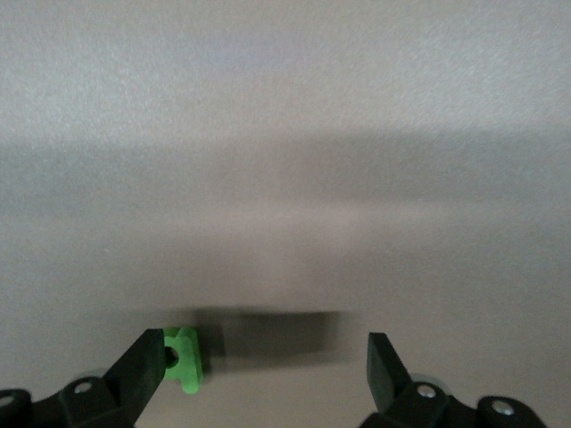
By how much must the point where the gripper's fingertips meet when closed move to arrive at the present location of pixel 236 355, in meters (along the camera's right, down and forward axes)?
(-0.015, 0.006, 0.006)

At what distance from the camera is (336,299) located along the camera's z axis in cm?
16.4

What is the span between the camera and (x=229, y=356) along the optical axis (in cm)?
17.0

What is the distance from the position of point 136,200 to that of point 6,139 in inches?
2.28

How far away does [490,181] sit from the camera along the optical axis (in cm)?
15.2

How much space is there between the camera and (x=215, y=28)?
13.5 cm

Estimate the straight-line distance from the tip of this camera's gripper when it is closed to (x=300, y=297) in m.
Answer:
0.03

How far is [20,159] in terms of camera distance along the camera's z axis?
14.6cm

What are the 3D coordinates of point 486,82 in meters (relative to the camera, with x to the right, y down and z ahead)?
(0.082, -0.056, 0.142)

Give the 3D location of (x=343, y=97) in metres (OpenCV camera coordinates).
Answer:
(0.023, -0.050, 0.142)

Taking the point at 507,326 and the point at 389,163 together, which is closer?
the point at 389,163

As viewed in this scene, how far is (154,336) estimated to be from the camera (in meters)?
0.14

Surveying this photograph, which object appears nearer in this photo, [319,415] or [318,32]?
[318,32]

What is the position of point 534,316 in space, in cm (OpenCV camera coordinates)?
(12.1, 4.8, 16.8)

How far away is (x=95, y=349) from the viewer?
6.61 inches

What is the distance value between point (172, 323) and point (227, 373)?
3.8 cm

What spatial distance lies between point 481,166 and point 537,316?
0.08 metres

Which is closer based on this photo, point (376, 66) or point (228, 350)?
point (376, 66)

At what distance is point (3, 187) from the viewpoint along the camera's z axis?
0.15 m

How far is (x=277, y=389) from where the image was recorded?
17.6 cm

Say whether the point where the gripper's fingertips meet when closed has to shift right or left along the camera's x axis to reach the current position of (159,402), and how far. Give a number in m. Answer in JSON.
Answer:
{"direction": "left", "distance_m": 0.056}

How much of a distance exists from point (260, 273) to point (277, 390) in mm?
65

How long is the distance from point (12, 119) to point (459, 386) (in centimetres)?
24.2

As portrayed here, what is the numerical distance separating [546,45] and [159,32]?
0.15m

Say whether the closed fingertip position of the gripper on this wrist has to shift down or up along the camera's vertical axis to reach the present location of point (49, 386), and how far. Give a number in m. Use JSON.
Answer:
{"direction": "down", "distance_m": 0.023}
